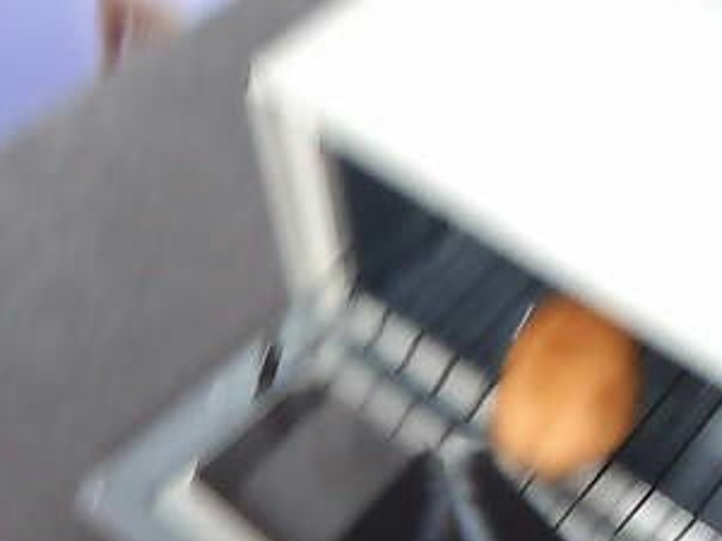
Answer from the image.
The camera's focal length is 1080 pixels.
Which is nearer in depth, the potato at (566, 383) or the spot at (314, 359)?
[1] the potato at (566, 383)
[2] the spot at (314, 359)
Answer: [1] the potato at (566, 383)
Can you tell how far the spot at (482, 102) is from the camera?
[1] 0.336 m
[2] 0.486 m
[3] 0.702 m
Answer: [2] 0.486 m
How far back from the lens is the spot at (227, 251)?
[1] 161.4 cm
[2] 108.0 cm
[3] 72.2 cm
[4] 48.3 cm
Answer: [3] 72.2 cm
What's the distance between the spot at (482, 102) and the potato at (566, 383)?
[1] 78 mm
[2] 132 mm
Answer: [2] 132 mm
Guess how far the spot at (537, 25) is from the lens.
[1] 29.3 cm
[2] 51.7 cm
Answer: [2] 51.7 cm
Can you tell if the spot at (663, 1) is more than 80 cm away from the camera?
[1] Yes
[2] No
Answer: [2] No
